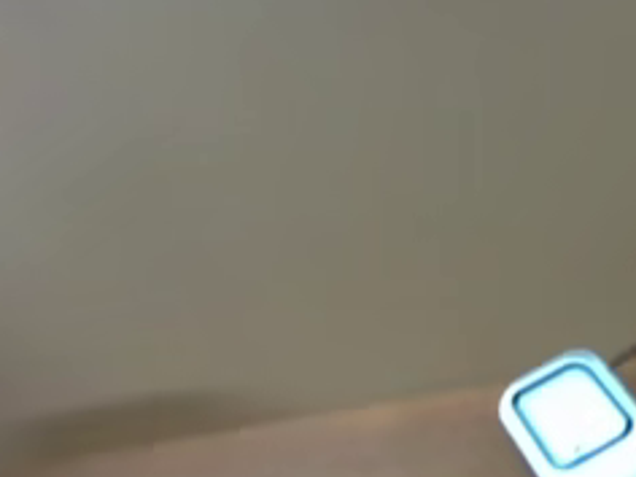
[request] Depth reading at the surface at (154, 173)? (in m) Answer in JSON.
[reply] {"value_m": 0.843}
[request] Let me check the distance from the surface at (117, 332) to the surface at (446, 424). (in m) Answer in JSON.
[reply] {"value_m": 0.362}
[request] How far into the scene is the surface at (216, 400), counting from the camera? (in m) Answer in JSON.
[reply] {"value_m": 0.974}
[request] What distance is the surface at (446, 424) from the camera at? (in m) Answer in JSON.
[reply] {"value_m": 0.819}
